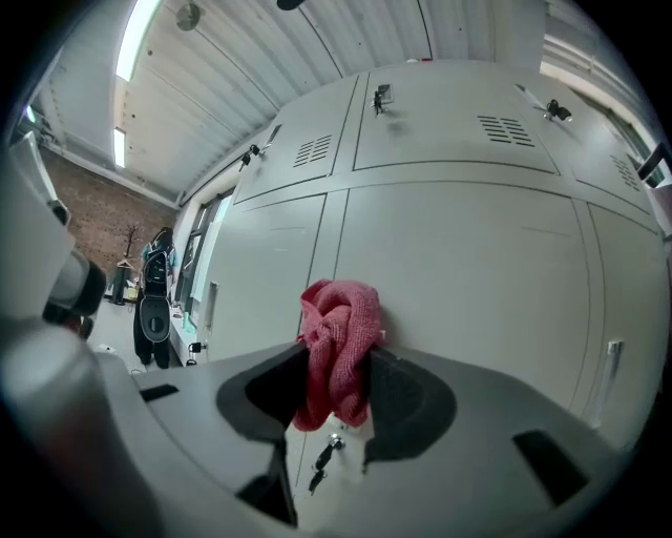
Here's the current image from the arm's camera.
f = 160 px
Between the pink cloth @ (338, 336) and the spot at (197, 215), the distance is 3.960 meters.
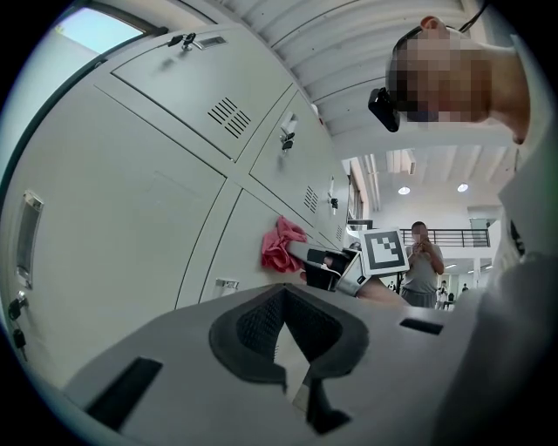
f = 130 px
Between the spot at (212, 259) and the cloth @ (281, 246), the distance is 0.120 meters.
